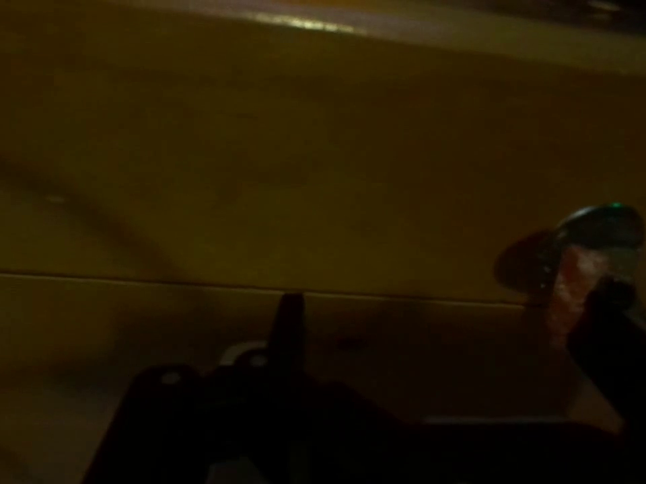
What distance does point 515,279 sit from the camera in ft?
0.544

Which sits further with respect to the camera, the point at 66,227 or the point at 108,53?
the point at 66,227

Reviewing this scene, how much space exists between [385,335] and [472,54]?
0.100m

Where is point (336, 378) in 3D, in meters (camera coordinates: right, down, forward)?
(0.006, 0.053, 0.193)

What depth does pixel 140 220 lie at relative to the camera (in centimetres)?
15.0

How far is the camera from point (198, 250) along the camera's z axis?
0.514 ft

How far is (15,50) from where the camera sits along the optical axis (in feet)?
0.400

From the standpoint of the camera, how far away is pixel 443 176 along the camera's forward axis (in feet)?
0.469

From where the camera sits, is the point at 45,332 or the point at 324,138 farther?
the point at 45,332

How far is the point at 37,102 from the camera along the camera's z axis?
12.9cm

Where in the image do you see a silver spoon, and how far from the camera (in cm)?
(607, 225), 15.2 cm

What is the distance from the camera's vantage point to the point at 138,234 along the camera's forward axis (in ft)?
0.502

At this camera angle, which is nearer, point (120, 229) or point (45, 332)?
point (120, 229)

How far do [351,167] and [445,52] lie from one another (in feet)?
0.128

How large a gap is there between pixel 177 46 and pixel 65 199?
0.057 metres

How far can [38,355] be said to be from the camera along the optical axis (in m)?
0.182

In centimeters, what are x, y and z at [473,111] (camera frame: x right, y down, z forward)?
(4.1, -3.5, 13.2)

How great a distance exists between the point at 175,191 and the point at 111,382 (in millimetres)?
90
